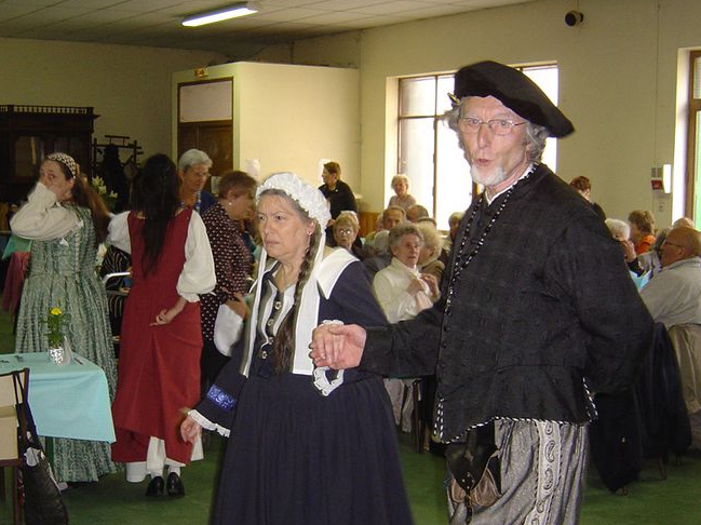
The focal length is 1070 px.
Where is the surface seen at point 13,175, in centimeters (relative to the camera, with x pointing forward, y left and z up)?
(1496, 478, 124)

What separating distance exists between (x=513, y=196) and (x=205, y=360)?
4.10 metres

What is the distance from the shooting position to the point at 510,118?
7.79 feet

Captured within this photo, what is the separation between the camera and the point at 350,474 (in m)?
3.04

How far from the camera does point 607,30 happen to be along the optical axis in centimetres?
1124

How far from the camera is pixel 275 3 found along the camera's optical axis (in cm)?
1207

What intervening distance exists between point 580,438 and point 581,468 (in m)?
0.08

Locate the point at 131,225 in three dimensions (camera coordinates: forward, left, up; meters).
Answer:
(5.27, 1.09, 0.19)

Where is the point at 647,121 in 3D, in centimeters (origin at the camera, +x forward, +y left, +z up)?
(1095, -297, 141)

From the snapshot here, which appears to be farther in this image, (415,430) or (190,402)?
(415,430)

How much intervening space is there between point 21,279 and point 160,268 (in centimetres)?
220

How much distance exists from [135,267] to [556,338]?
130 inches

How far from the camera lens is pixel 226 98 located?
14390 mm

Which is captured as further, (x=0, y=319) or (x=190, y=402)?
(x=0, y=319)

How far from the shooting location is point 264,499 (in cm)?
305

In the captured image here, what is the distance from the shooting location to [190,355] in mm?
5305

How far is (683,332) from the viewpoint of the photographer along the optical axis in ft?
20.5

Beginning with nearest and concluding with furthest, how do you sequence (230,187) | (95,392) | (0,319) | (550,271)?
(550,271)
(95,392)
(230,187)
(0,319)

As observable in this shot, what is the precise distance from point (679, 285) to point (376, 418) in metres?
3.54

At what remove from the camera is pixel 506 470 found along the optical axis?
233 centimetres

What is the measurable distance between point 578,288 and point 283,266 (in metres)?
1.19

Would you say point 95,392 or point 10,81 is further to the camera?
point 10,81

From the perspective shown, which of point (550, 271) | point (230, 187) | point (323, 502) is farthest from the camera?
point (230, 187)
